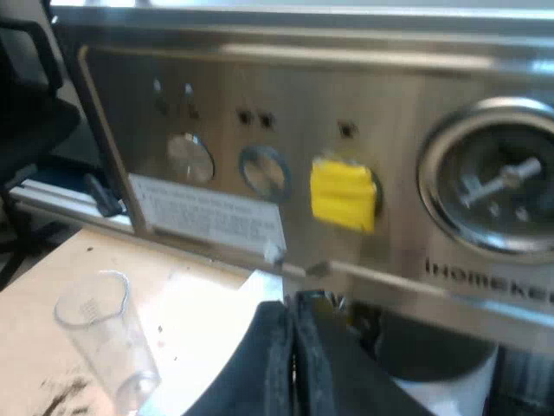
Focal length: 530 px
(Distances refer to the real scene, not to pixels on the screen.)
Prompt: Measure the straight-line distance from the spot at pixel (x=150, y=119) to the spot at pixel (x=192, y=95). A rough figure will do.
Response: 2 centimetres

Prompt: Give me the depth of the spot at pixel (x=150, y=119).
[A] 29 centimetres
[B] 18 centimetres
Response: [B] 18 centimetres

Prompt: Report the depth value at the spot at pixel (x=421, y=243).
[A] 8 centimetres
[B] 68 centimetres
[C] 34 centimetres
[D] 17 centimetres
Response: [D] 17 centimetres

Prompt: Depth estimate for the spot at pixel (x=491, y=362), please.
[A] 27 centimetres
[B] 47 centimetres
[C] 16 centimetres
Response: [A] 27 centimetres

Prompt: Find the depth of the spot at pixel (x=207, y=85).
[A] 32 centimetres
[B] 63 centimetres
[C] 8 centimetres
[D] 16 centimetres
Response: [D] 16 centimetres

Prompt: Estimate how far from the lens the spot at pixel (x=222, y=65) is.
[A] 16 centimetres
[B] 11 centimetres
Response: [A] 16 centimetres

Prompt: Measure how far the spot at pixel (x=421, y=243) and the spot at pixel (x=344, y=100) are from each other.
[A] 10 centimetres
[B] 5 centimetres
Response: [B] 5 centimetres

Prompt: I want to know how far the spot at pixel (x=207, y=85) is from the spot at pixel (x=222, y=65).
[A] 2 centimetres
[B] 1 centimetre
Response: [B] 1 centimetre

